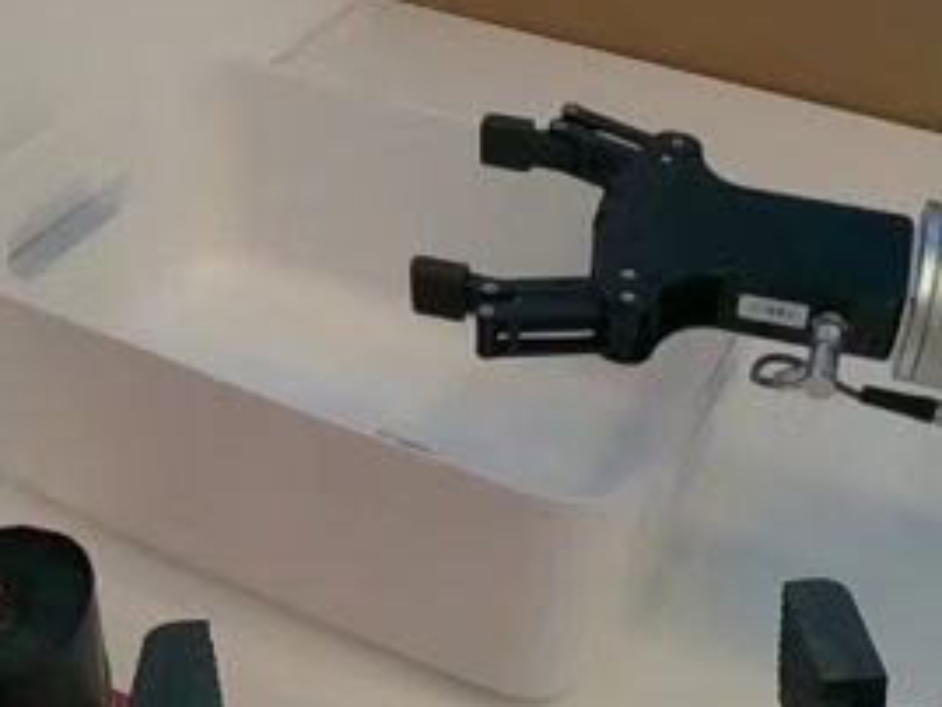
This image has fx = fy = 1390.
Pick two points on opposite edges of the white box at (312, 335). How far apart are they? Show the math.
True size ≈ 21.6 cm
Edges: (212, 573), (409, 109)
Size in pixels = √((409 − 212)² + (573 − 109)²) = 504 px
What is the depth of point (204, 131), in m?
0.656
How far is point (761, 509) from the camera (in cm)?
57.4
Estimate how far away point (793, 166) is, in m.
0.809
